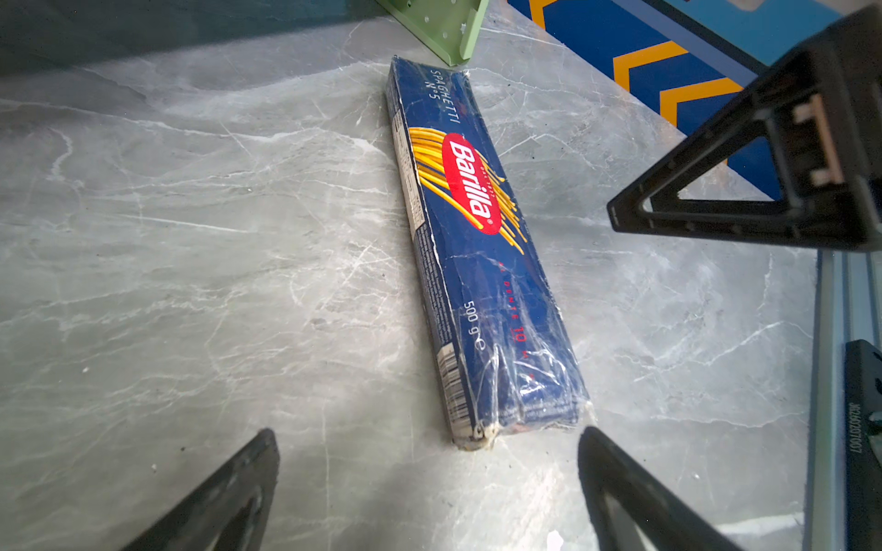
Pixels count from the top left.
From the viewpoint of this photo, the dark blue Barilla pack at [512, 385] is 140 millimetres away.
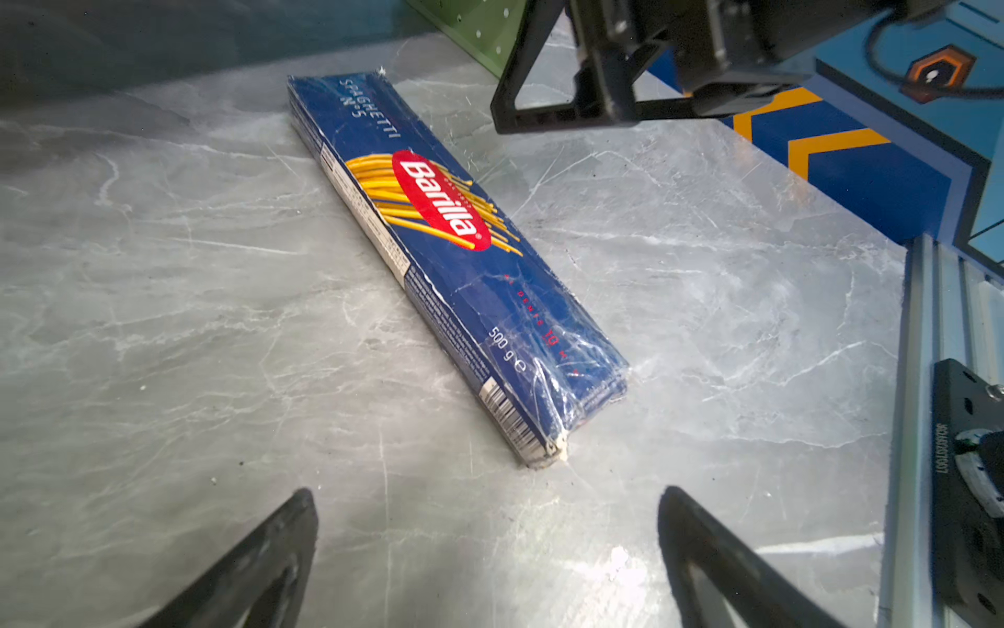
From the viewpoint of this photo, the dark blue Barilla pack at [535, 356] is 167 millimetres away.
